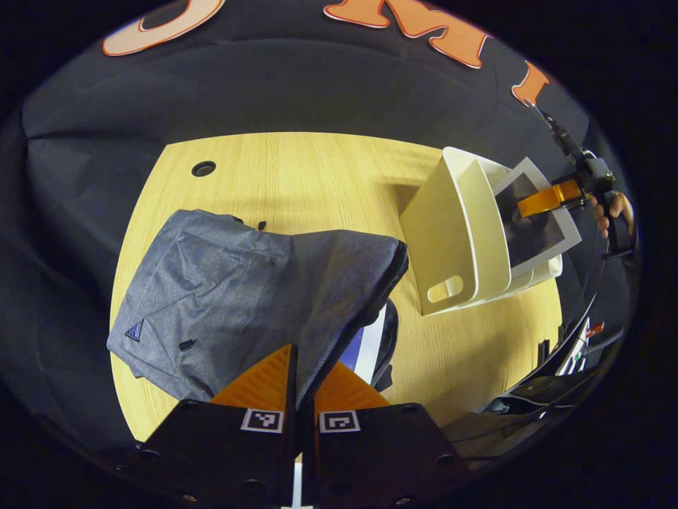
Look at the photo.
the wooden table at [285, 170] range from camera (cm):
44
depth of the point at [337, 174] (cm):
47
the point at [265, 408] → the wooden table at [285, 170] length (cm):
47
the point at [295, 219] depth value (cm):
39
